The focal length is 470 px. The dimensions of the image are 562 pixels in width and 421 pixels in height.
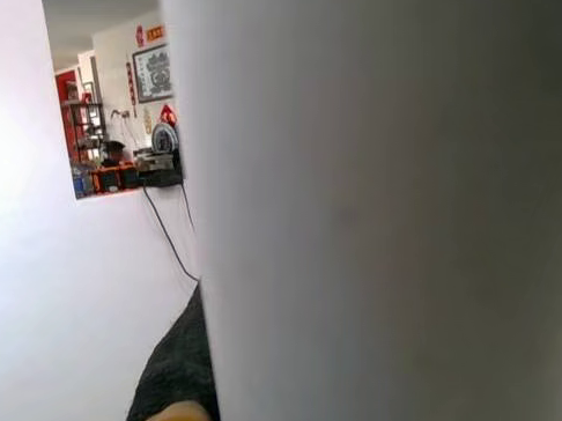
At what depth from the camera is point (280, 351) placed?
0.06 meters

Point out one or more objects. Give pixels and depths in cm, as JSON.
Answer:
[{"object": "leg", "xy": [415, 207], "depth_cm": 4.8}]

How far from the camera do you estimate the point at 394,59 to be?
0.04 metres

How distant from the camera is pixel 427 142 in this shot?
0.151 feet

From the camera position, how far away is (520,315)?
52mm

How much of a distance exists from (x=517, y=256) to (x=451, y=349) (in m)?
0.01

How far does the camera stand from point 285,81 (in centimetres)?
4.8

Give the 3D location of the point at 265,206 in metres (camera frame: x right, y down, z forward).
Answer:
(-0.002, 0.000, 0.053)

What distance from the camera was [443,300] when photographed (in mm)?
51

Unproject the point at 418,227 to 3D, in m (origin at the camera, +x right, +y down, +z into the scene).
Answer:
(0.015, 0.002, 0.049)

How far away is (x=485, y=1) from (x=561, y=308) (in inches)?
1.38

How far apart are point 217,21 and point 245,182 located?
1.8 cm

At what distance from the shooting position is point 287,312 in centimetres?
5.6

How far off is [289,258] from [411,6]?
2.9 centimetres

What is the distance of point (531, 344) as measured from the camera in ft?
0.17
